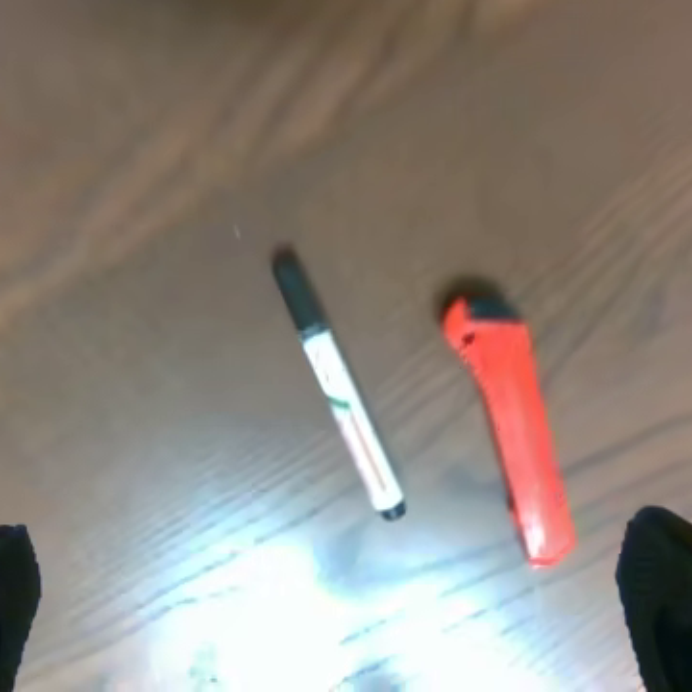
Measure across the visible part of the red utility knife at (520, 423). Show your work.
Physical span ≈ 14.3 cm
Edge pixels: (473, 296), (568, 552)
Span in pixels = √((568 - 473)² + (552 - 296)²) = 273 px
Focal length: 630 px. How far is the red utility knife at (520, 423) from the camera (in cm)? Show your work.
Depth = focal length · physical span / span in pixels = 630 · 14.3 / 273 = 33.0 cm
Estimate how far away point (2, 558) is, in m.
0.09
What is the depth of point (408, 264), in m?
0.32
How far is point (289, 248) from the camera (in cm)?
31.2
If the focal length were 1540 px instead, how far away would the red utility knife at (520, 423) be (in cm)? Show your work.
Depth = focal length · physical span / span in pixels = 1540 · 14.3 / 273 = 80.7 cm
